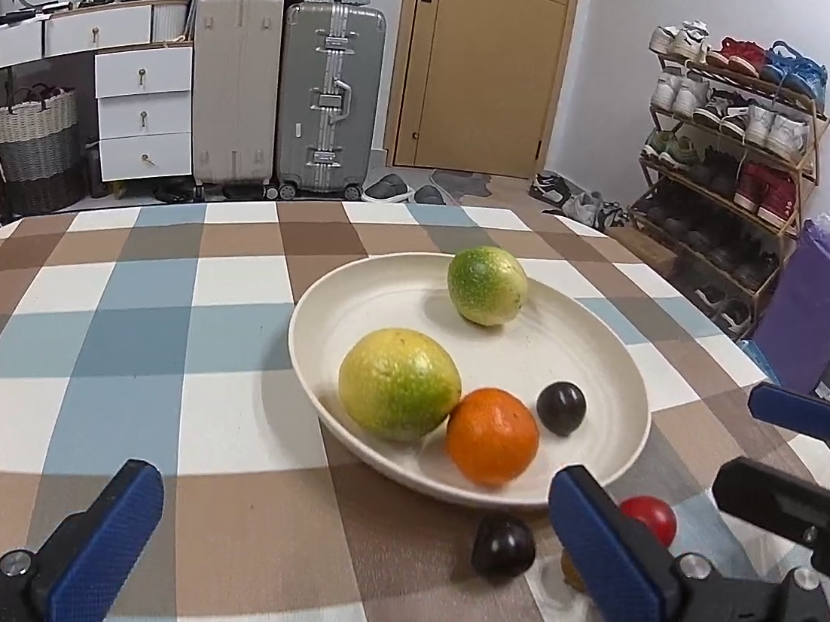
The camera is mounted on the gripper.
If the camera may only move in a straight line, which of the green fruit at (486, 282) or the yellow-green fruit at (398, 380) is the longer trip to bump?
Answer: the green fruit
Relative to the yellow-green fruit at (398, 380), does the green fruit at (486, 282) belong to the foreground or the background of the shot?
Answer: the background
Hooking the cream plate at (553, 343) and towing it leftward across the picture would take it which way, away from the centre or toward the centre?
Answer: toward the centre
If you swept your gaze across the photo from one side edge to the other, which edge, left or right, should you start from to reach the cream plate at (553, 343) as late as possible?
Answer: left
